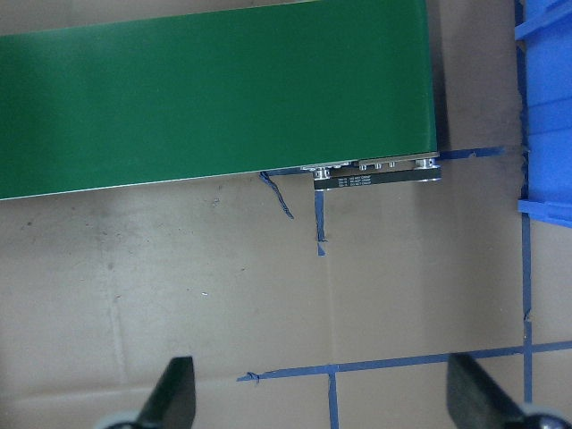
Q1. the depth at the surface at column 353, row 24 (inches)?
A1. 15 in

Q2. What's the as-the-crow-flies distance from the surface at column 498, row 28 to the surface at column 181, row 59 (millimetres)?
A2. 343 mm

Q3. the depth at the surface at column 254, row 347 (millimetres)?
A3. 493 mm

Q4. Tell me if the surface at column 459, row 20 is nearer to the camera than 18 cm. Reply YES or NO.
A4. NO

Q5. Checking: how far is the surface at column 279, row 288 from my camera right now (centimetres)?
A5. 49 cm

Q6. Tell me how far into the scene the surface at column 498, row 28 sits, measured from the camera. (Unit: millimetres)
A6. 456 mm

